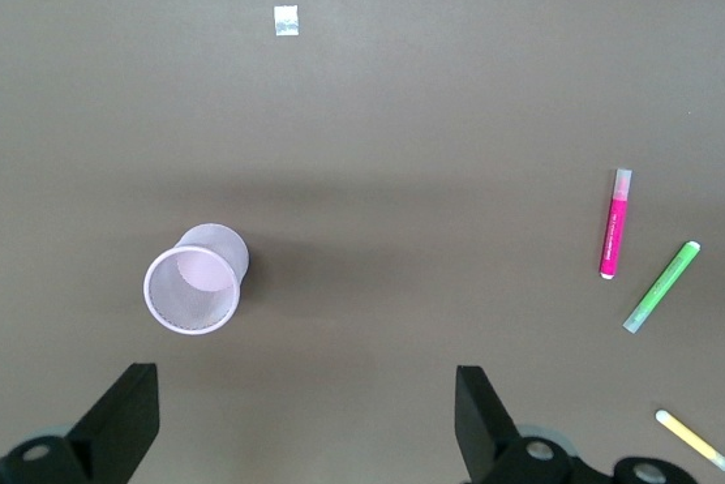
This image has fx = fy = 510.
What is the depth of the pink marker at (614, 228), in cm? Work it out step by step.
Real size ≈ 13.0 cm
Edges: (606, 278), (624, 170)
Size in pixels = √((624 - 606)² + (278 - 170)²) = 109 px
Distance = focal length × real size / size in pixels = 510 × 13.0 / 109 = 60.8 cm
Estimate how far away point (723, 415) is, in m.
0.656
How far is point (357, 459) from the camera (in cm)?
64.3
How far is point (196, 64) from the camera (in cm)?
53.6
